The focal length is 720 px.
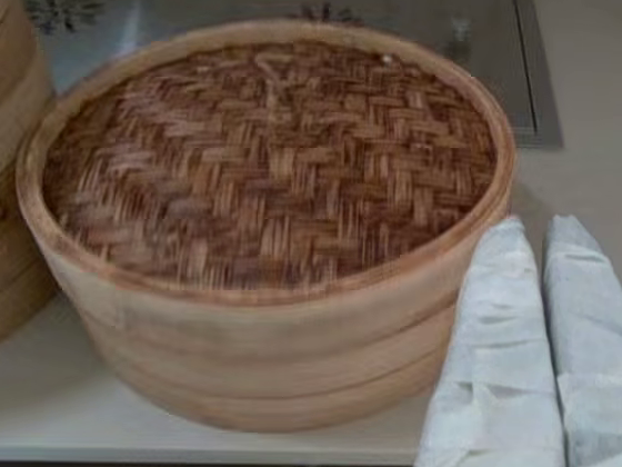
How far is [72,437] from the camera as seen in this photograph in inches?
16.28

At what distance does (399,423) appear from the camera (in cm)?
38.8

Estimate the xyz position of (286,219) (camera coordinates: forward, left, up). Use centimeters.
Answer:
(37.2, 1.1, 0.7)

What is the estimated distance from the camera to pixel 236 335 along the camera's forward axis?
34.7 centimetres

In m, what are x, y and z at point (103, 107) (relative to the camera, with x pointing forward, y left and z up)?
(0.466, 0.119, 0.074)

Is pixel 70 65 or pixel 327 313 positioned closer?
pixel 327 313

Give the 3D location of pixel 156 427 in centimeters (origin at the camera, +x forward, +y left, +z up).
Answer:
(41.0, 8.1, -10.6)

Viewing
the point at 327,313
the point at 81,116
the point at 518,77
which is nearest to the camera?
the point at 327,313

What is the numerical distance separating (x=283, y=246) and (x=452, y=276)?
84mm

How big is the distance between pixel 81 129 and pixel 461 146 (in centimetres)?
21.8

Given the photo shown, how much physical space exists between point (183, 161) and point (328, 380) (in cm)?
14.4

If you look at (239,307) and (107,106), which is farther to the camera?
(107,106)

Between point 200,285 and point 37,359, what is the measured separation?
0.158m

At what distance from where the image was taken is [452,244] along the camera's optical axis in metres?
0.342

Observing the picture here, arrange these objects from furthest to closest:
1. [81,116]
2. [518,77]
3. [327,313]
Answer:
[518,77] > [81,116] > [327,313]

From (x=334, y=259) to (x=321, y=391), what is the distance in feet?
0.235

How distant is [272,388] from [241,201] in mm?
97

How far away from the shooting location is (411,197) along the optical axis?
37.9 centimetres

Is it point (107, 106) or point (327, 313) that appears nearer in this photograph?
point (327, 313)

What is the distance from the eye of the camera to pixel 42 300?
1.582 ft

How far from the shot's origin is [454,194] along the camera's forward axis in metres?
0.377

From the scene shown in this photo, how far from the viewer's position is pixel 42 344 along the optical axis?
463mm

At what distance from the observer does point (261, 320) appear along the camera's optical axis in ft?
1.105
